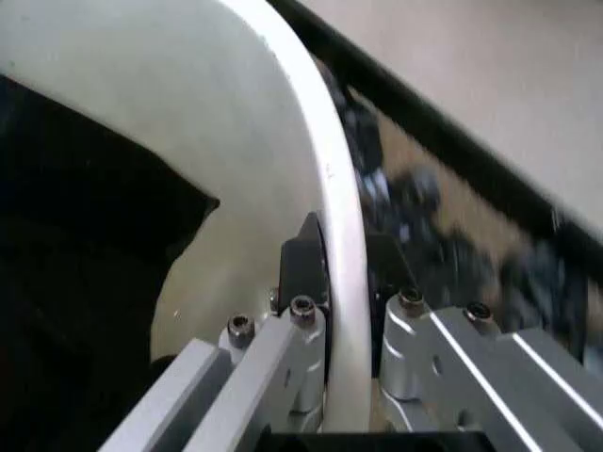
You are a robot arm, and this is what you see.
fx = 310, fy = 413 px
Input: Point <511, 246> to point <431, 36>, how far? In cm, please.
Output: approximately 20.3 centimeters
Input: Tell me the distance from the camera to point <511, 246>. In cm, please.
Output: approximately 35.5 centimeters
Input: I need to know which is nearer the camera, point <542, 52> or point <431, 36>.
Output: point <542, 52>
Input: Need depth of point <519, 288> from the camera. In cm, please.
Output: approximately 33.9 centimeters
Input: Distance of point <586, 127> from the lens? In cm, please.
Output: approximately 26.1 centimeters
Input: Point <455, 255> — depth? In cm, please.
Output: approximately 36.2 centimeters
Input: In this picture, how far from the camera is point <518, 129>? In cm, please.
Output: approximately 30.4 centimeters
